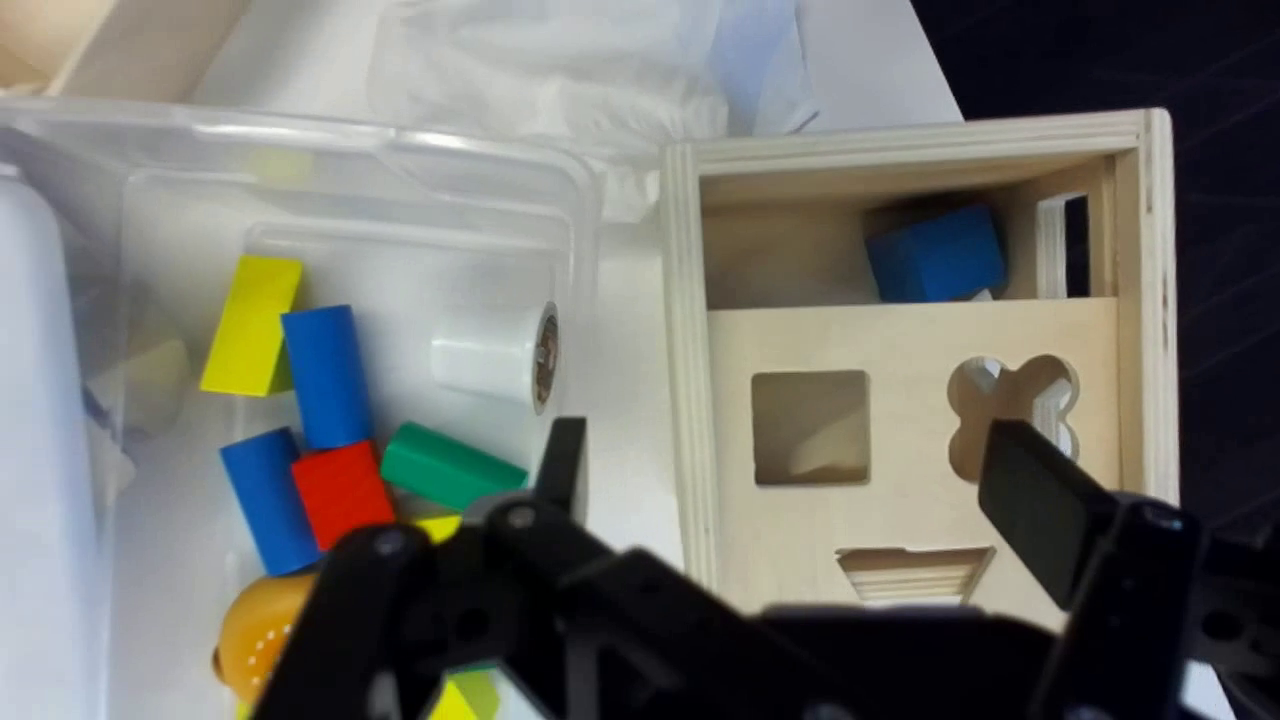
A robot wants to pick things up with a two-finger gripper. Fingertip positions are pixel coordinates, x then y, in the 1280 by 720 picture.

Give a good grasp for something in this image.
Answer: [[500, 418], [509, 286]]

